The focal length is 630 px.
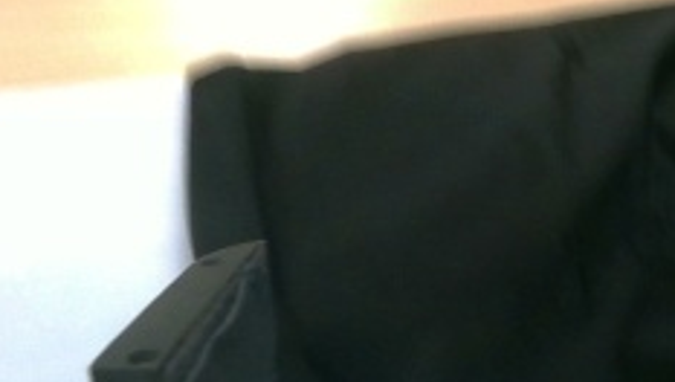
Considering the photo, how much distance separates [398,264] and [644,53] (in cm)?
14.2

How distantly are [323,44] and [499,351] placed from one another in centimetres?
15.7

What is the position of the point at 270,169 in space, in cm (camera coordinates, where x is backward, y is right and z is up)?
(-19.1, -1.9, 0.6)

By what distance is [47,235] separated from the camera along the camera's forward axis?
17.8 centimetres

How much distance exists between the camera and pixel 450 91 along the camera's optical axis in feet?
0.734

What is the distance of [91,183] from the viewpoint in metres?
0.190

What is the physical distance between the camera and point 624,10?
0.269m

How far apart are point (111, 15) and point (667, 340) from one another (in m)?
0.232

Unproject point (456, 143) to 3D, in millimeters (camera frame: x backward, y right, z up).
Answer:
(-208, 40, 16)

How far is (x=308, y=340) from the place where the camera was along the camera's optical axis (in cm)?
15.0

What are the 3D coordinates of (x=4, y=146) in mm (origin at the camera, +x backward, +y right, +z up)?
(-194, -94, 12)

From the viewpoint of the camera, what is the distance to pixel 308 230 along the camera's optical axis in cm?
17.9

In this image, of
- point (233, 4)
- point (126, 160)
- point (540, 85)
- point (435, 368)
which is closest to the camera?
point (435, 368)

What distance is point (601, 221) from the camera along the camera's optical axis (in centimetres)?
19.4

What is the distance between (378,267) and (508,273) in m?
0.039

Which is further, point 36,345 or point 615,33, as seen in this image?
point 615,33

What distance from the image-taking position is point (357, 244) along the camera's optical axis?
17.6cm

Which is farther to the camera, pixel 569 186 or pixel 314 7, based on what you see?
pixel 314 7

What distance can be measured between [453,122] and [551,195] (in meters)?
0.042

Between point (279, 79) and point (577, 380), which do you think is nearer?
point (577, 380)

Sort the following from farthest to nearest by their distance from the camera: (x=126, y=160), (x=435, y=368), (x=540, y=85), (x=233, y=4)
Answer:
(x=233, y=4), (x=540, y=85), (x=126, y=160), (x=435, y=368)

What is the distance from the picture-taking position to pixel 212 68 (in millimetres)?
208

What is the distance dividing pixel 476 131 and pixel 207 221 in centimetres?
9.4
